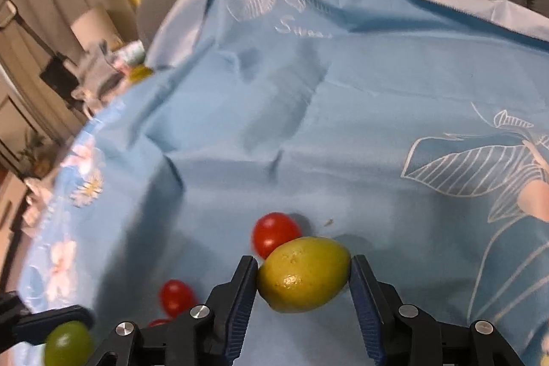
Q1. Tell me how wide the yellow-green fruit near (x=304, y=272) is. Answer in centimeters. Number only.
A1. 3.9

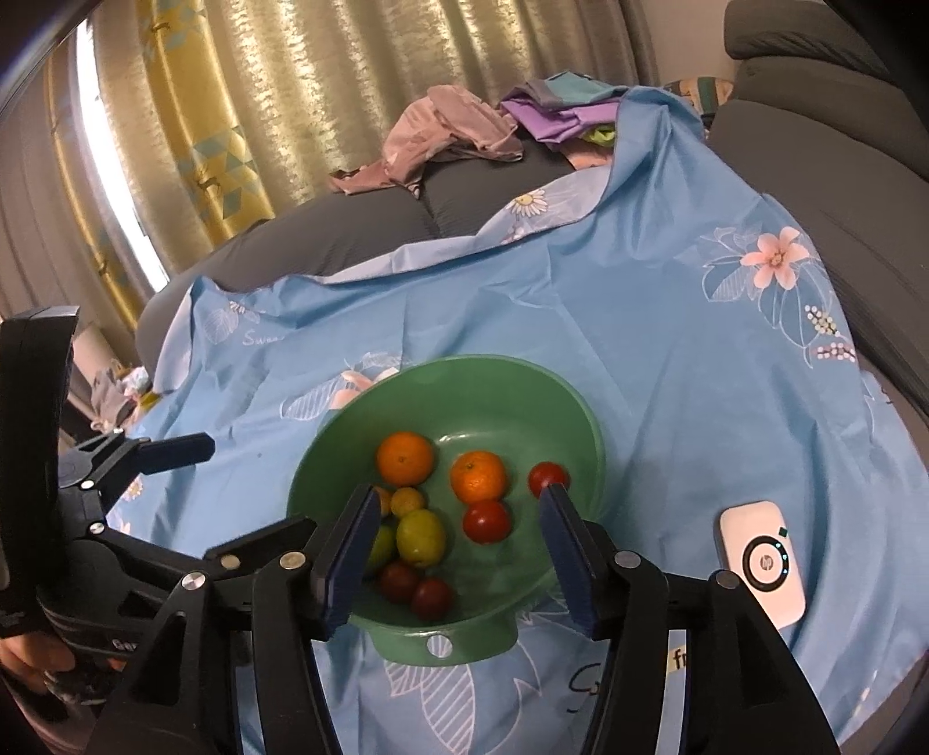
Q2. Tell me how wide the small red tomato near (x=485, y=522) is. Answer in centimeters. Number only.
A2. 3.3

